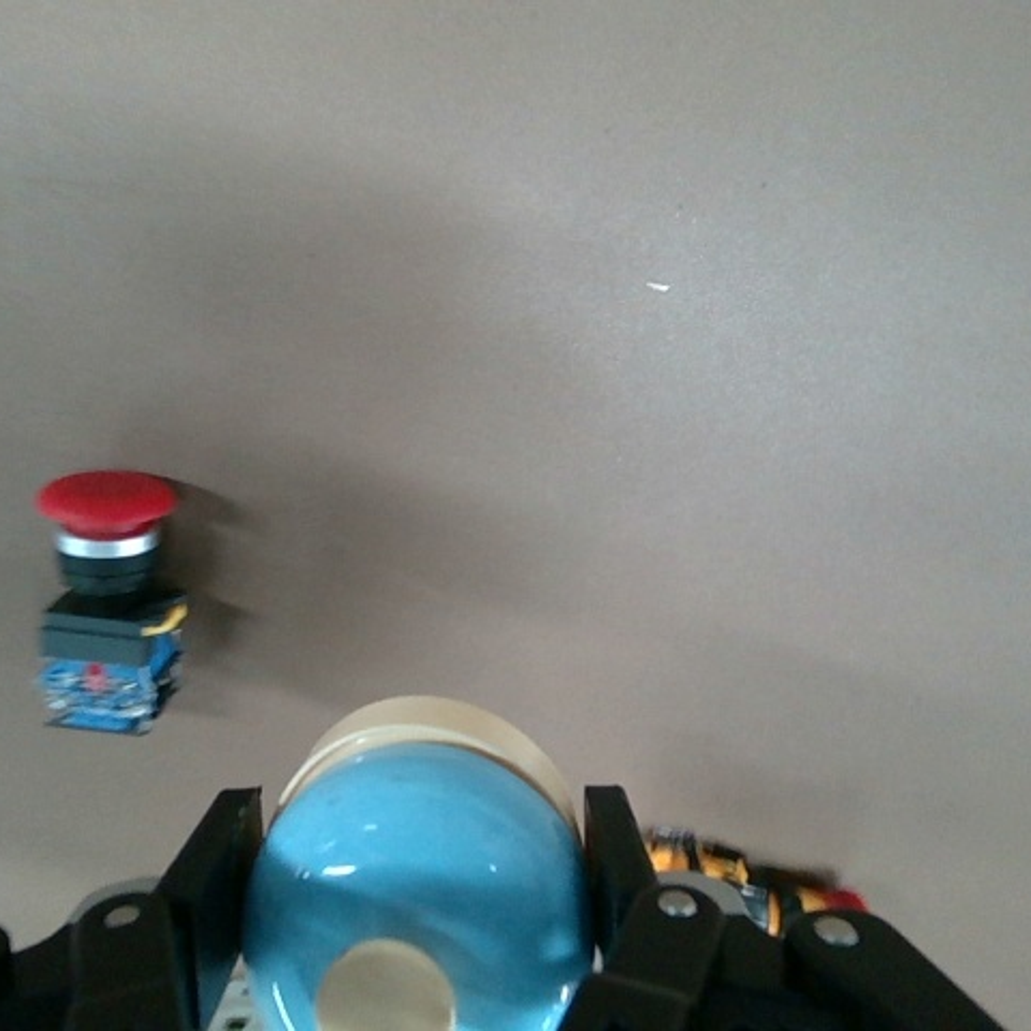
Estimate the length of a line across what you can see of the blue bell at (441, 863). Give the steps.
Actual size ≈ 5.3 cm
Opposite edges: (256, 863), (583, 863)
Apparent size = 583 - 256 = 327 px
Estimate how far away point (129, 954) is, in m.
0.103
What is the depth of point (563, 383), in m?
0.256
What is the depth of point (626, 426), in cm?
26.0
